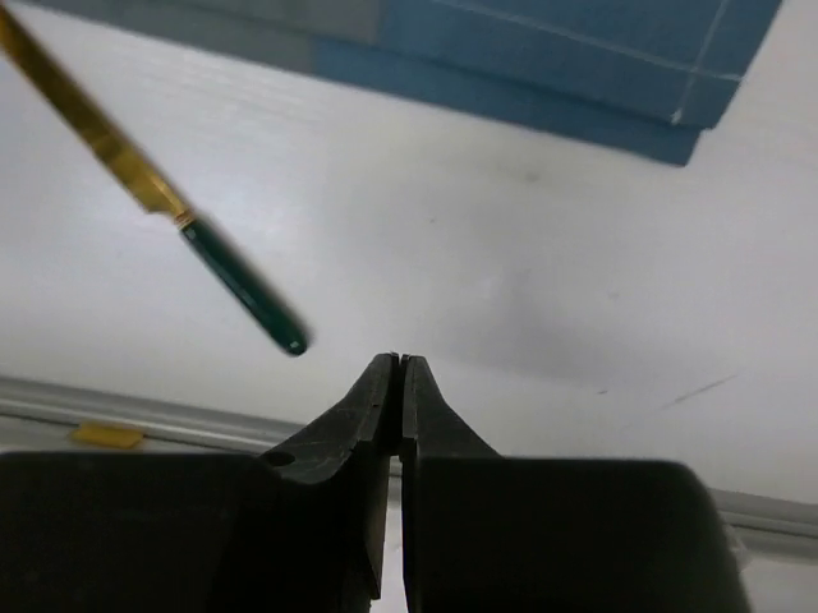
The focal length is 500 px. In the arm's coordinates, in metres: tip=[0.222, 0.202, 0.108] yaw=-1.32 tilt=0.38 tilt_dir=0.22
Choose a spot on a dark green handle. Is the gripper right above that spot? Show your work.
Dark green handle: pixel (220, 256)
Spot straight below the gripper: (407, 245)
Offset right in the picture ≈ -0.086 m
Offset up in the picture ≈ -0.003 m
Picture right, in the arm's axes = (cos(yaw), sin(yaw)) = (cos(-1.32), sin(-1.32)) = (0.248, -0.969)
Picture up, in the arm's axes = (-sin(yaw), cos(yaw)) = (0.969, 0.248)
Move = offset right · picture right + offset up · picture up = -0.086 · (0.248, -0.969) + (-0.003) · (0.969, 0.248) = (-0.024, 0.083) m
Target = tip + move = (0.222, 0.202) + (-0.024, 0.083) = (0.198, 0.285) m
Distance to move = √((-0.024)² + 0.083²) = 0.086 m
Lined up (within 0.02 m)? 0.086 ≥ 0.02, so no
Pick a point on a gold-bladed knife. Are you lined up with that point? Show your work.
Gold-bladed knife: pixel (109, 143)
Spot straight below the gripper: (407, 245)
Offset right in the picture ≈ -0.124 m
Offset up in the picture ≈ 0.048 m
Picture right, in the arm's axes = (cos(yaw), sin(yaw)) = (cos(-1.32), sin(-1.32)) = (0.248, -0.969)
Picture up, in the arm's axes = (-sin(yaw), cos(yaw)) = (0.969, 0.248)
Move = offset right · picture right + offset up · picture up = -0.124 · (0.248, -0.969) + 0.048 · (0.969, 0.248) = (0.016, 0.132) m
Target = tip + move = (0.222, 0.202) + (0.016, 0.132) = (0.238, 0.334) m
Distance to move = √(0.016² + 0.132²) = 0.133 m
Lined up (within 0.02 m)? 0.133 ≥ 0.02, so no
